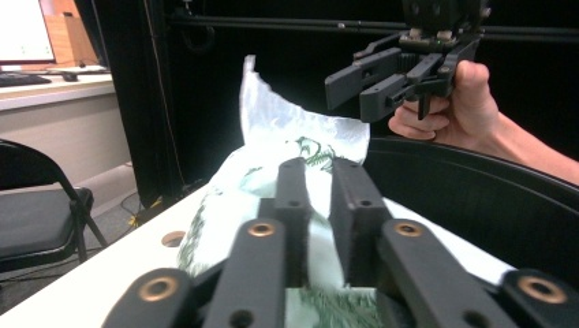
Q1. What distance separates the surface at column 362, row 43 from the camera?
A1. approx. 43.8 inches

Q2. How far does the surface at column 470, row 179 lie from the point of view of this shot?
A2. approx. 10.3 inches

Q3. If you stretched a string from the surface at column 73, row 116 straight to the surface at column 422, row 276, how long would it be?
A3. approx. 67.8 inches

Q4. Which is farther away in this picture, the surface at column 73, row 116 or the surface at column 165, row 207?
A4. the surface at column 165, row 207

Q5. Quick one: depth of the surface at column 422, row 276?
A5. approx. 2.2 inches

Q6. Which is more close to camera, the surface at column 525, row 211 or the surface at column 62, row 41?
A6. the surface at column 525, row 211

